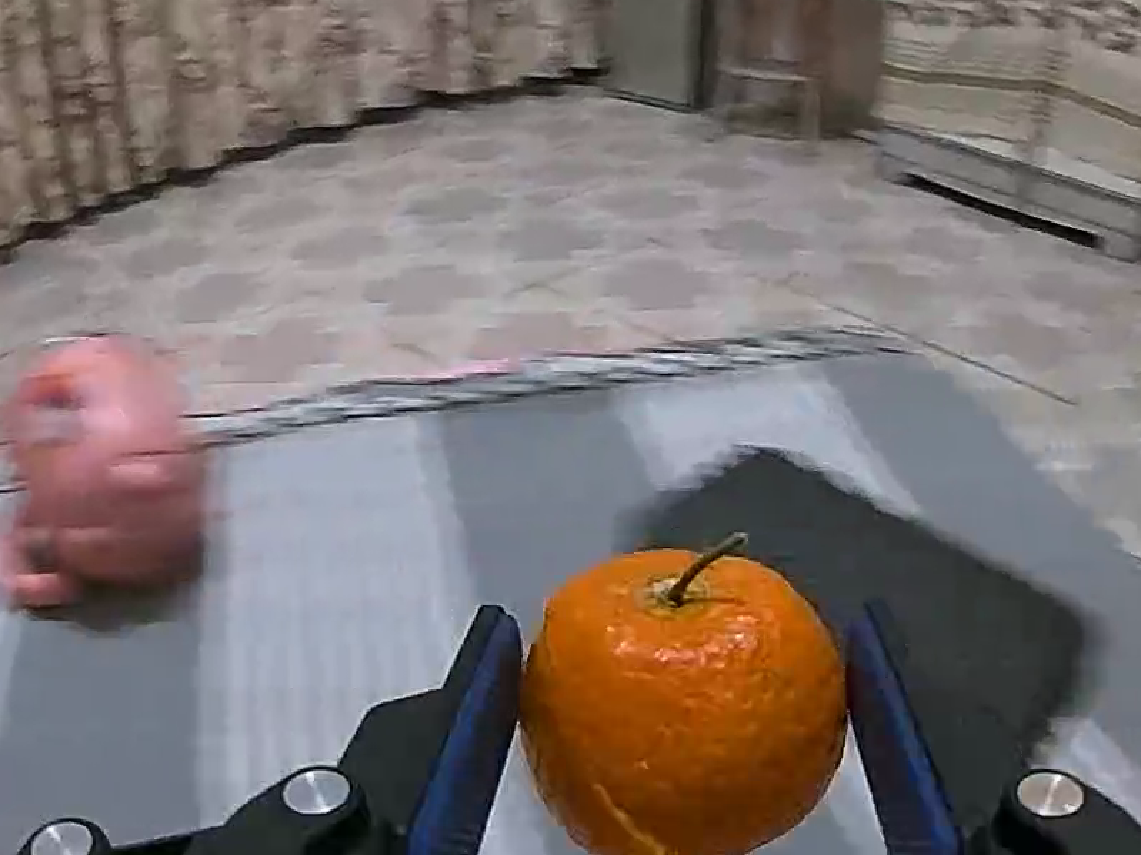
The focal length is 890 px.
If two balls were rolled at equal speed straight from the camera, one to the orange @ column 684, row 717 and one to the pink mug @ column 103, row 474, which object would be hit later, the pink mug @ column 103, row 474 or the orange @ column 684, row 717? the pink mug
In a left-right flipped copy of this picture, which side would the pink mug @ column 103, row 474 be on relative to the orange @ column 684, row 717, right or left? right
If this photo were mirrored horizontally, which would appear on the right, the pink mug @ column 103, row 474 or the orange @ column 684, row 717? the pink mug
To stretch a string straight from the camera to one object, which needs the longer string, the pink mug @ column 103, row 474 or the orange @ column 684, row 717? the pink mug
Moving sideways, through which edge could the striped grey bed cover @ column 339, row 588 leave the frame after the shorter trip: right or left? left
